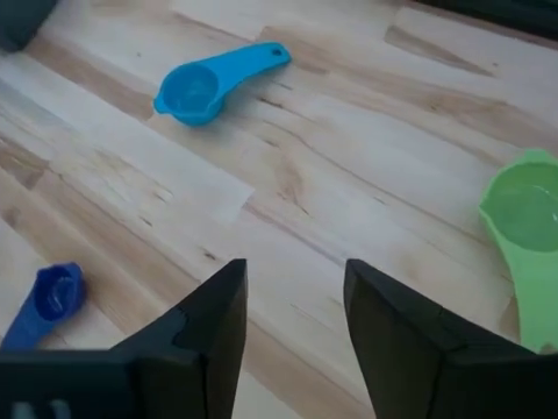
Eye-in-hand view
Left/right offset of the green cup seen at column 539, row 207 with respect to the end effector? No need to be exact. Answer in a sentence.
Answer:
Measured sideways from the fingers, the position of the green cup seen at column 539, row 207 is 19 centimetres right.
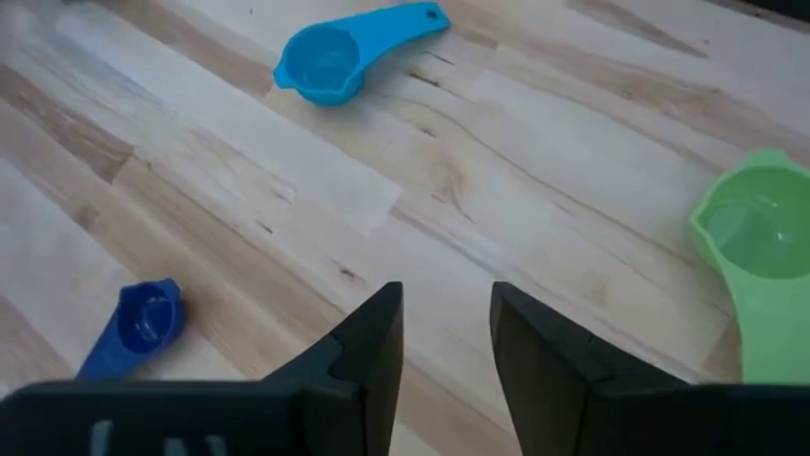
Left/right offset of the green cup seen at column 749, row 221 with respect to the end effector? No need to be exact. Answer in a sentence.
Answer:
Measured sideways from the fingers, the position of the green cup seen at column 749, row 221 is 19 centimetres right.
